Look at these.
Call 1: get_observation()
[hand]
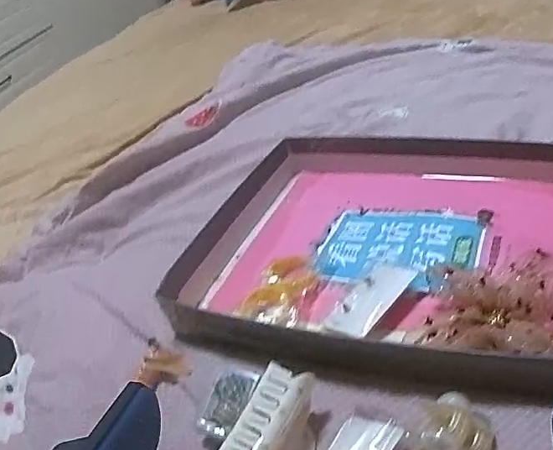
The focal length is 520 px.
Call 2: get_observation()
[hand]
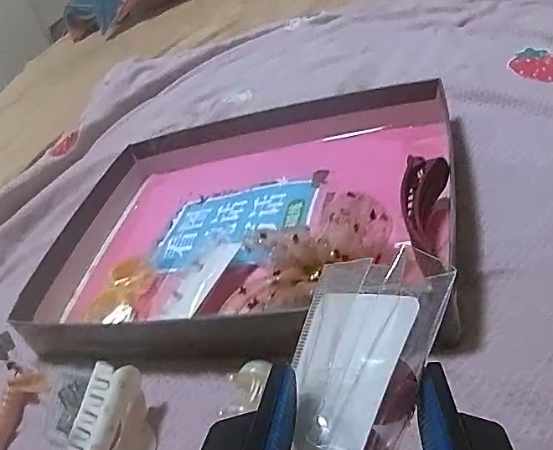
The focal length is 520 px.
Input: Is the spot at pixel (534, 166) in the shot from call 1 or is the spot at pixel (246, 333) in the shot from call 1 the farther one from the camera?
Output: spot at pixel (534, 166) in the shot from call 1
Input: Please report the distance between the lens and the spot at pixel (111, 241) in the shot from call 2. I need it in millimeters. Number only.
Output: 436
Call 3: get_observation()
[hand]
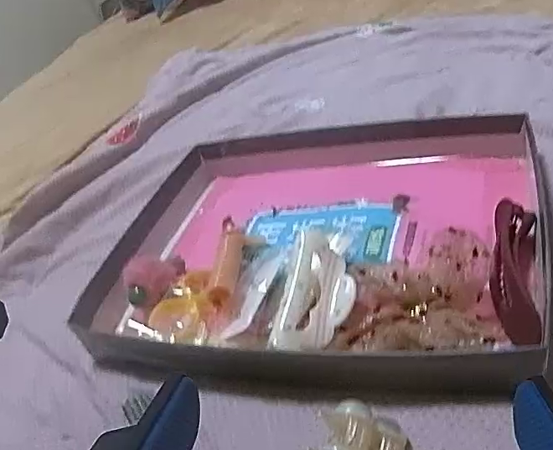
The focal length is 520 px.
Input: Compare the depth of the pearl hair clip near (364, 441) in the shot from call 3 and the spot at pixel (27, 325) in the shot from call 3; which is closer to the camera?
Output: pearl hair clip near (364, 441) in the shot from call 3
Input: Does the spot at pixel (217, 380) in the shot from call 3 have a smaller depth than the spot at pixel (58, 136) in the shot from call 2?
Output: Yes
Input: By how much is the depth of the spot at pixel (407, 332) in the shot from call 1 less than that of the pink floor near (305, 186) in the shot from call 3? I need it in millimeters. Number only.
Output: 154
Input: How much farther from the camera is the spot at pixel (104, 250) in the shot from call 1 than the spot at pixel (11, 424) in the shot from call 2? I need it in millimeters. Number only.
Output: 197
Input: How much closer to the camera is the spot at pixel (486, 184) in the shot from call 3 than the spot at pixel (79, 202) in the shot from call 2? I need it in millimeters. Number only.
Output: 137
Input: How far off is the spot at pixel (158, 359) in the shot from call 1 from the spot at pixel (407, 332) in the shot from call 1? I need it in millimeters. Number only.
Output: 168
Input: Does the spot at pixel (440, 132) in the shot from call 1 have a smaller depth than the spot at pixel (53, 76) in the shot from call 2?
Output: Yes
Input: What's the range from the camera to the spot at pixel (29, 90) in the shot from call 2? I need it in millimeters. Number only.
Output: 1233
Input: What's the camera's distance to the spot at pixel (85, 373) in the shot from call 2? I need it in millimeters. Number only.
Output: 317
